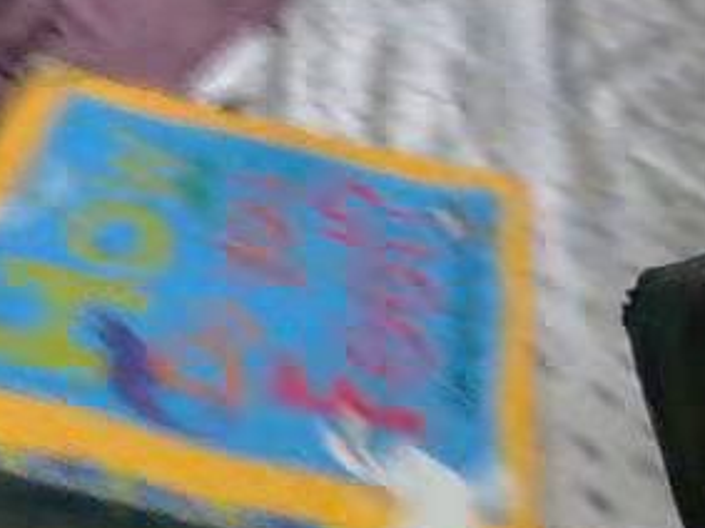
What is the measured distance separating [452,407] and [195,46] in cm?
19.6

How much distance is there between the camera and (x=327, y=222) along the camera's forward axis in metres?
0.347

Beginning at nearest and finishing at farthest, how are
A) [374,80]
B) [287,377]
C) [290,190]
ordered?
[287,377], [290,190], [374,80]

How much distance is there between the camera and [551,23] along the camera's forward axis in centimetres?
49.0

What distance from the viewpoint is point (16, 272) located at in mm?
297

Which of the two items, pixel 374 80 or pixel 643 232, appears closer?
pixel 643 232

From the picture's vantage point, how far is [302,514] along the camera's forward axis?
0.853ft

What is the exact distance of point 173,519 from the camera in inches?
10.08

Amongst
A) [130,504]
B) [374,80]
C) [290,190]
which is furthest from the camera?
[374,80]

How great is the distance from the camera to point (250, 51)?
42.1 cm

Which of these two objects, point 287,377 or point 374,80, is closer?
point 287,377

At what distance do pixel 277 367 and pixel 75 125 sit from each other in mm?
127

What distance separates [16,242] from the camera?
0.306 metres

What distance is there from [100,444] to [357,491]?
0.223ft

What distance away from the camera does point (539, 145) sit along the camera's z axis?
0.416 meters

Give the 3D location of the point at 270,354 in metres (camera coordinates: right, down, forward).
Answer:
(-0.025, 0.026, 0.296)

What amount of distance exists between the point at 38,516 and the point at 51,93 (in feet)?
0.557

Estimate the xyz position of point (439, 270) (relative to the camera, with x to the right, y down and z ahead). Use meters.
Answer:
(0.027, 0.002, 0.341)

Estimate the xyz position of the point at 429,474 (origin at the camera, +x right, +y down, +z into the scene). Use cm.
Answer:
(2.0, 5.6, 27.8)

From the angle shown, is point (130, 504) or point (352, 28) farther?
point (352, 28)

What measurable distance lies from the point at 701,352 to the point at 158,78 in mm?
331

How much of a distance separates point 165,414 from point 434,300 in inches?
3.91

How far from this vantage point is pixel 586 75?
0.458m
